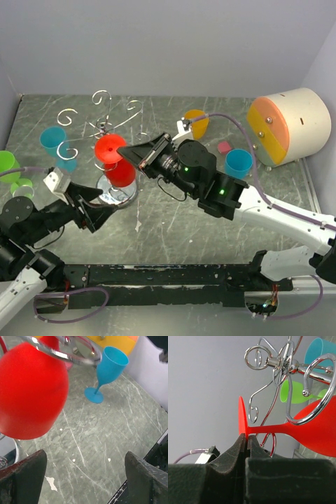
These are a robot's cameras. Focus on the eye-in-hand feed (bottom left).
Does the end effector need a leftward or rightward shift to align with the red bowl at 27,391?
left

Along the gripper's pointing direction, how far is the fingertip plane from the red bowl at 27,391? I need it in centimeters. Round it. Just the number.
4

